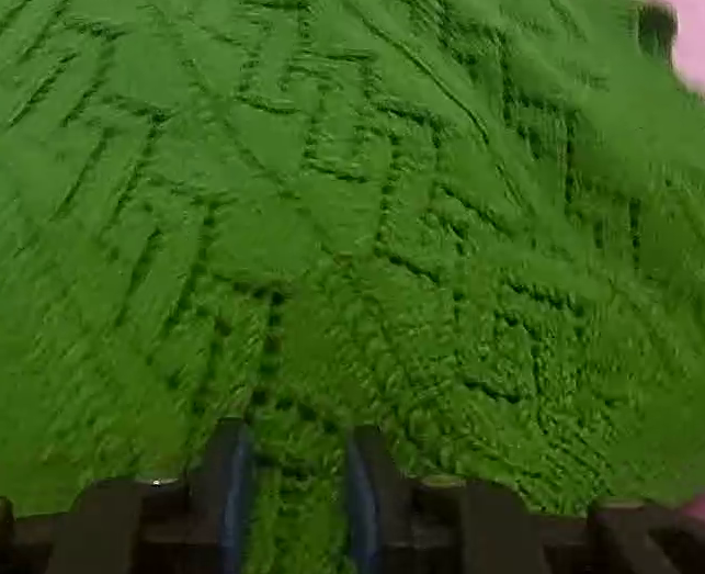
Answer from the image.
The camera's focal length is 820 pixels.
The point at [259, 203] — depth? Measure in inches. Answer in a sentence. Its depth is about 7.6 in.
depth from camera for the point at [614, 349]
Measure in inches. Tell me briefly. Approximately 7.8 in.
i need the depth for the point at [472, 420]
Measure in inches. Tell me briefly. Roughly 6.8 in.
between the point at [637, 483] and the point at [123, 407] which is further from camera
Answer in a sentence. The point at [637, 483], it's more distant.
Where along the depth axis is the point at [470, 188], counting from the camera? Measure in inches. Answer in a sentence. Its depth is about 8.6 in.
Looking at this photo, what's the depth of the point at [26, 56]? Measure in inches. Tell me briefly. Depth: 8.0 in.
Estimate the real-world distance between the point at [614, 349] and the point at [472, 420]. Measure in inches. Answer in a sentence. It's about 1.9 in.
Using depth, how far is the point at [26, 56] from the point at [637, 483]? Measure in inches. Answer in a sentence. My estimate is 7.5 in.
